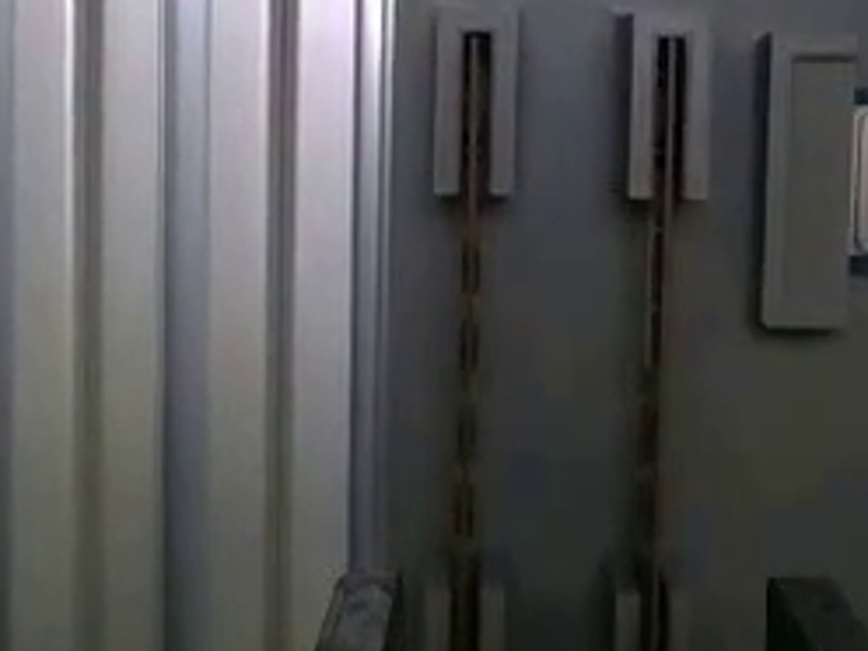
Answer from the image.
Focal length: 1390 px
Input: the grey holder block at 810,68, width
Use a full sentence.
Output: A grasp on the grey holder block at 810,68 requires a jaw opening of about 0.7 inches.
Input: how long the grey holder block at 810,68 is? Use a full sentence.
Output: The overall length of the grey holder block at 810,68 works out to 2.2 inches.
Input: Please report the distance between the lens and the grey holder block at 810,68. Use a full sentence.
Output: Measured from the camera, the grey holder block at 810,68 is 10.5 inches away.
